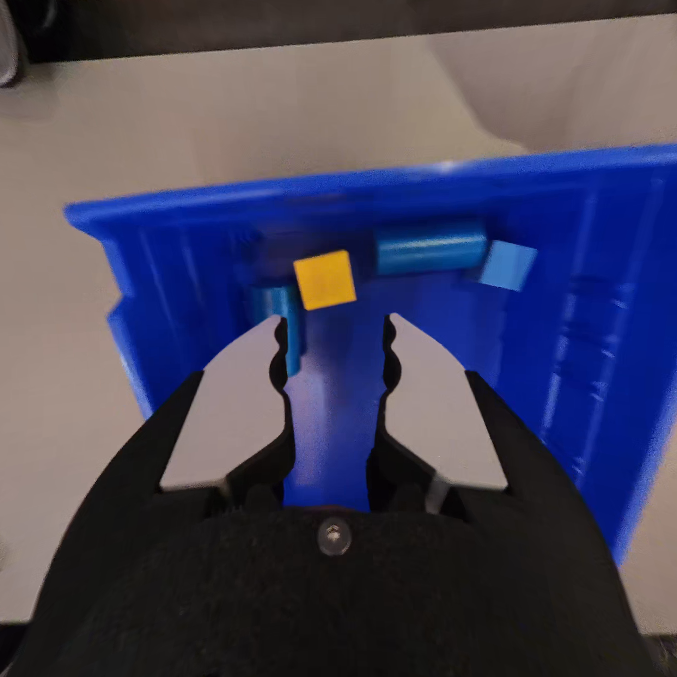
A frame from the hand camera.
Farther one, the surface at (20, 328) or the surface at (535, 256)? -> surface at (20, 328)
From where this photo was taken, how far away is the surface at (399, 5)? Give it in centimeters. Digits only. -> 14.8
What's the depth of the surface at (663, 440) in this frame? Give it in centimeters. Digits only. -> 11.8
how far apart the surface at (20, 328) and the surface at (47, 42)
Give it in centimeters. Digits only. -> 17.8
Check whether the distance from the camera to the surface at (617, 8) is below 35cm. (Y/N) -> Y
